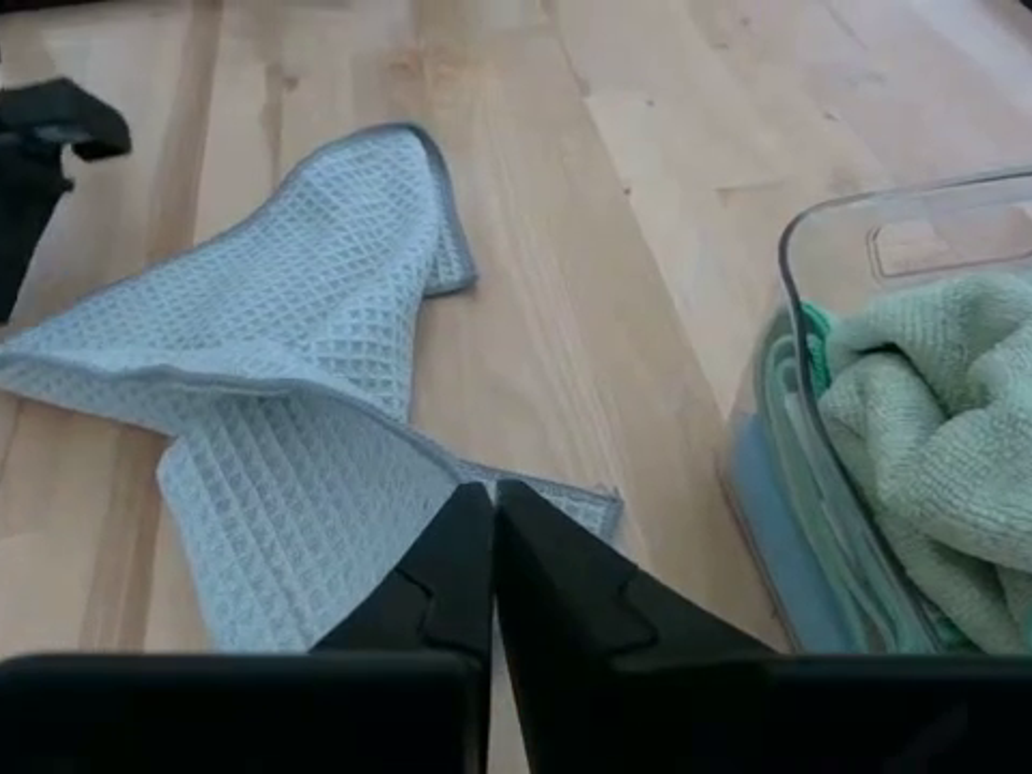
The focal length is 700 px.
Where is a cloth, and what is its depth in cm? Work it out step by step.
Pixel: (959, 405)
Edges: (962, 278), (962, 628)
Apparent size = 628 - 278 = 350 px
True size: about 8.4 cm
Distance = focal length * true size / apparent size = 700 * 8.4 / 350 = 16.8 cm
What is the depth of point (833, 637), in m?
0.202
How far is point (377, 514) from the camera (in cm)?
27.2
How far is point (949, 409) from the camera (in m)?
0.165
